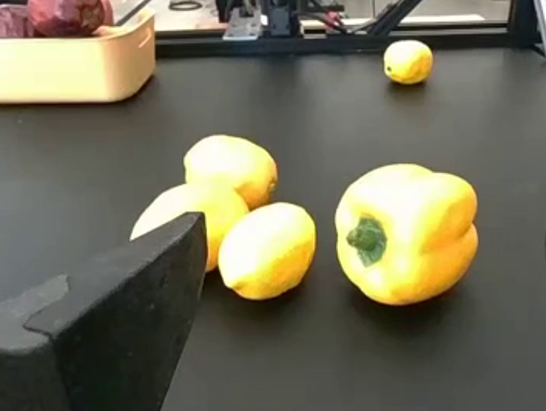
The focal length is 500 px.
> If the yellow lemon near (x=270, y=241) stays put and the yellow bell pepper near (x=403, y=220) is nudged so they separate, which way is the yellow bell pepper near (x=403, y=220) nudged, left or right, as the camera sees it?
right
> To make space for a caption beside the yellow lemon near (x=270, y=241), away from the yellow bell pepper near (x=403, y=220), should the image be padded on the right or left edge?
left
